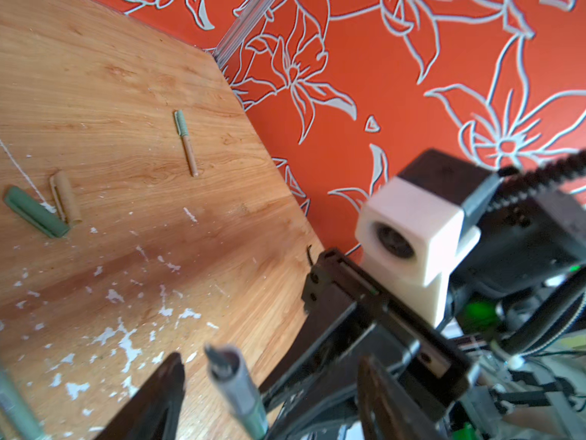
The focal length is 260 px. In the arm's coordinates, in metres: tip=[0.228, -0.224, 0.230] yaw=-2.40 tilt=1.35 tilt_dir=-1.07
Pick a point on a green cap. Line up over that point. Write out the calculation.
Green cap: at (36, 211)
Spot straight below the gripper: (73, 431)
Error right in the image ≈ -0.107 m
Error up in the image ≈ 0.145 m
Image right, in the arm's axes = (cos(yaw), sin(yaw)) = (cos(-2.40), sin(-2.40)) = (-0.737, -0.675)
Image up, in the arm's axes = (-sin(yaw), cos(yaw)) = (0.675, -0.737)
Move = error right * image right + error up * image up = -0.107 * (-0.737, -0.675) + 0.145 * (0.675, -0.737) = (0.177, -0.035) m
New position = tip + move = (0.228, -0.224) + (0.177, -0.035) = (0.405, -0.259) m
Length of the move = sqrt(0.177^2 + (-0.035)^2) = 0.180 m
Lined up already (within 0.02 m)? 0.180 >= 0.02, so no
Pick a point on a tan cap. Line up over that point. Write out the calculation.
Tan cap: at (66, 197)
Spot straight below the gripper: (73, 431)
Error right in the image ≈ -0.095 m
Error up in the image ≈ 0.176 m
Image right, in the arm's axes = (cos(yaw), sin(yaw)) = (cos(-2.40), sin(-2.40)) = (-0.737, -0.675)
Image up, in the arm's axes = (-sin(yaw), cos(yaw)) = (0.675, -0.737)
Move = error right * image right + error up * image up = -0.095 * (-0.737, -0.675) + 0.176 * (0.675, -0.737) = (0.189, -0.066) m
New position = tip + move = (0.228, -0.224) + (0.189, -0.066) = (0.417, -0.290) m
Length of the move = sqrt(0.189^2 + (-0.066)^2) = 0.200 m
Lined up already (within 0.02 m)? 0.200 >= 0.02, so no
